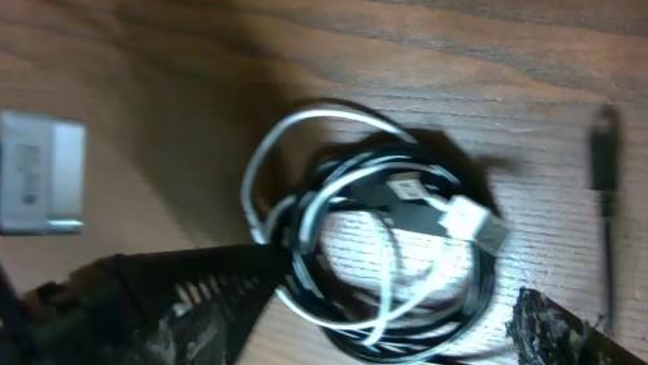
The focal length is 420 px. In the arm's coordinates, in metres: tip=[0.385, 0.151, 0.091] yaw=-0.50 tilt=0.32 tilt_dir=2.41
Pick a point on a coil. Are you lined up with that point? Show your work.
Coil: at (375, 238)
Where the gripper would land: (427, 198)
Error right in the picture ≈ -0.025 m
Error up in the picture ≈ -0.027 m
Picture right, in the arm's axes = (cos(yaw), sin(yaw)) = (cos(-0.50), sin(-0.50)) = (0.878, -0.479)
Picture up, in the arm's axes = (-sin(yaw), cos(yaw)) = (0.479, 0.878)
Move = error right × picture right + error up × picture up = -0.025 × (0.878, -0.479) + (-0.027) × (0.479, 0.878) = (-0.035, -0.012) m
New position = tip + move = (0.385, 0.151) + (-0.035, -0.012) = (0.350, 0.139) m
Length of the move = √((-0.035)² + (-0.012)²) = 0.037 m
Lined up (within 0.02 m)? 0.037 ≥ 0.02, so no
